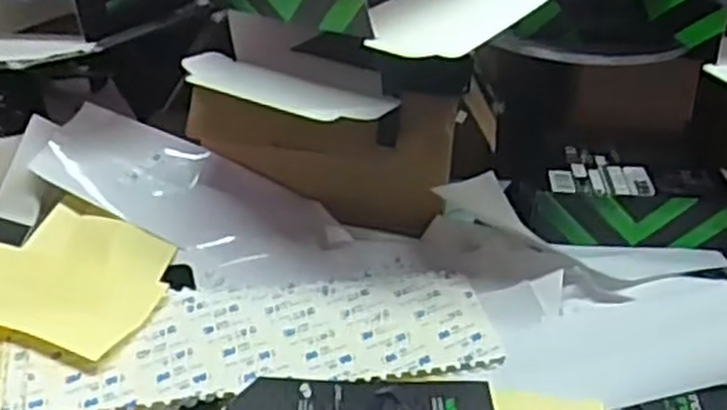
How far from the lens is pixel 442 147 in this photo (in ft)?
2.311

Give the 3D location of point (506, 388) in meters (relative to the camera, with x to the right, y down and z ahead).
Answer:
(0.108, 0.138, 0.634)

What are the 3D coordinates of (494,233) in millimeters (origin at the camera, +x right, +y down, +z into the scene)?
(118, 26, 754)

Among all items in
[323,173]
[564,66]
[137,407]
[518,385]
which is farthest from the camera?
[564,66]

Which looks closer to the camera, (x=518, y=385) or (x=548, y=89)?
(x=518, y=385)

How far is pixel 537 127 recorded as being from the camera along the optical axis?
0.888 meters

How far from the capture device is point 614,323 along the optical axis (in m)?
0.676

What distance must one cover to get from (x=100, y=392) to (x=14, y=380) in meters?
0.061

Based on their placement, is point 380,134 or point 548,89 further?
point 548,89

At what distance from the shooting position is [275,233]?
755 millimetres

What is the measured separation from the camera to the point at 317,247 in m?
0.749

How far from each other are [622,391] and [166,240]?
0.396 metres

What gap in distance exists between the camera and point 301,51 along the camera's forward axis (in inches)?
30.21

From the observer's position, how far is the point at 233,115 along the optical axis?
0.726 m

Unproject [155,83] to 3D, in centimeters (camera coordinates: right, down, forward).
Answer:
(-22.4, -13.1, 89.7)

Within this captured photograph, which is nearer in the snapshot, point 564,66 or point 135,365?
point 135,365

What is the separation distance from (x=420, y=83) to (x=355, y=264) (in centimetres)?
16.9

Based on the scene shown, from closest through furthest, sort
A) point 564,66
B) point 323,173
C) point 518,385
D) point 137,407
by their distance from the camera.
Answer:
point 137,407 → point 518,385 → point 323,173 → point 564,66

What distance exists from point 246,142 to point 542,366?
314 millimetres

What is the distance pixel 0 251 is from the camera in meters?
0.691

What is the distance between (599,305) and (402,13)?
289 millimetres

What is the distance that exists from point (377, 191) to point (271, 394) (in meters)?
0.231

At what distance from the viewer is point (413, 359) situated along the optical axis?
63.8 cm
